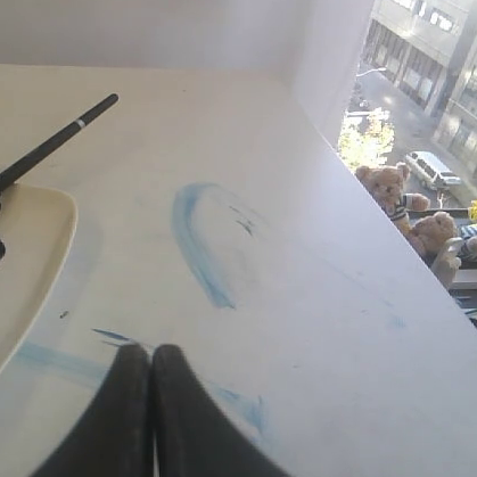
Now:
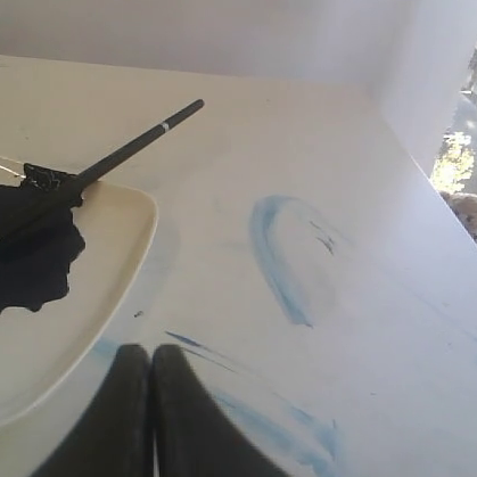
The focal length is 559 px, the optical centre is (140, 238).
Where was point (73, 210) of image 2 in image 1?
out of view
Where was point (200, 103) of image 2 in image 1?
[114, 97]
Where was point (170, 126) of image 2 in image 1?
[85, 123]
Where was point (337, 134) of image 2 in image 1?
[252, 119]
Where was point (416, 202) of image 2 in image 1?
[327, 178]
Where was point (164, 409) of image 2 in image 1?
on the gripper
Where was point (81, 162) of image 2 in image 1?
out of view
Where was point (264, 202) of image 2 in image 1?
[184, 190]
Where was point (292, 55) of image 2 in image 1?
[204, 44]
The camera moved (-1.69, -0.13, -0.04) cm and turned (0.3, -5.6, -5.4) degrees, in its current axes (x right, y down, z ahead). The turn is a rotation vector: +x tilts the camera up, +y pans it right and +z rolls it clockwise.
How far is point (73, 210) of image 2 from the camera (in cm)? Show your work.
Match in image 1: out of view, so can't triangulate
Depth by eye: about 42.6 cm
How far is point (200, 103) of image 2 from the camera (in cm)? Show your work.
Match in image 1: (114, 97)
Lens distortion: small
With the camera's turn undone = (114, 97) rotated by (-0.3, 5.6, 5.4) degrees = (182, 101)
Parallax in x = 182 - 200 = -18 px
Pixels from centre = 182 - 140 = 42 px
Depth = (focal length * move right - pixels from centre * move ahead) / parallax = (559 * (-1.69) - 42 * (-0.04)) / (-18) = (-944.71 - (-1.68)) / (-18) = -943.03 / (-18) = 52.4 cm
